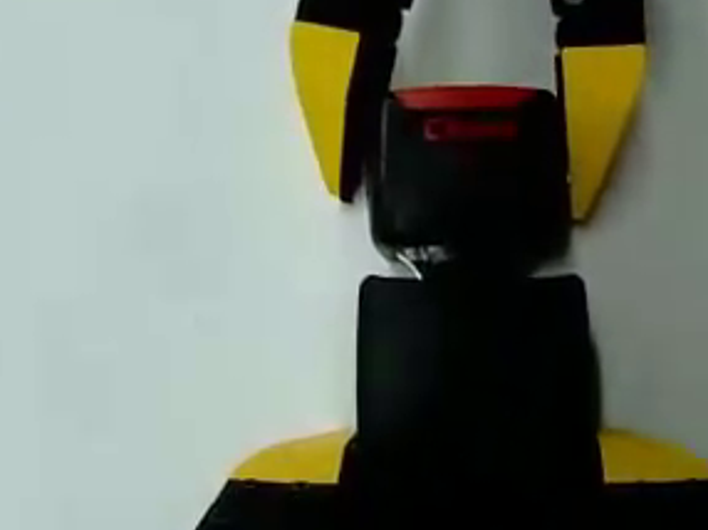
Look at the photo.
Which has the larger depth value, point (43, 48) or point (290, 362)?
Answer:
Point (43, 48)
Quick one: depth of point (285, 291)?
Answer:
14.9 centimetres
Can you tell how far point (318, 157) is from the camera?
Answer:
14.4 centimetres
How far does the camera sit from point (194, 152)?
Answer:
17.0 centimetres
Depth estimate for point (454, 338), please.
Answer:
10.4 centimetres
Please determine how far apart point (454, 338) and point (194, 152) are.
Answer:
11.2 centimetres
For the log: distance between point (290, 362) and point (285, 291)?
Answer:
2.0 centimetres
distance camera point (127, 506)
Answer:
14.2 centimetres
